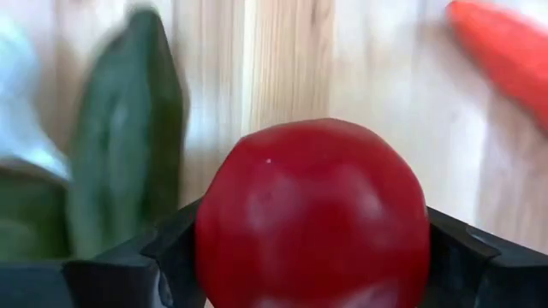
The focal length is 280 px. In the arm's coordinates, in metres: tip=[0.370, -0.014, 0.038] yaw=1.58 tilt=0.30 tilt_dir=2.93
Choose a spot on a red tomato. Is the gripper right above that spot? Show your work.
Red tomato: pixel (312, 214)
Going straight down, the gripper lands at: (302, 205)
Gap right in the picture ≈ -0.004 m
Gap up in the picture ≈ 0.008 m (measured parallel to the ground, though from here the point appears below the landing spot)
Picture right, in the arm's axes = (cos(yaw), sin(yaw)) = (cos(1.58), sin(1.58)) = (-0.009, 1.000)
Picture up, in the arm's axes = (-sin(yaw), cos(yaw)) = (-1.000, -0.009)
Move = gap right * picture right + gap up * picture up = -0.004 * (-0.009, 1.000) + 0.008 * (-1.000, -0.009) = (-0.008, -0.004) m
New position = tip + move = (0.370, -0.014) + (-0.008, -0.004) = (0.362, -0.018) m
Distance to move = sqrt((-0.008)^2 + (-0.004)^2) = 0.009 m
Lined up (within 0.02 m)? 0.009 < 0.02, so yes
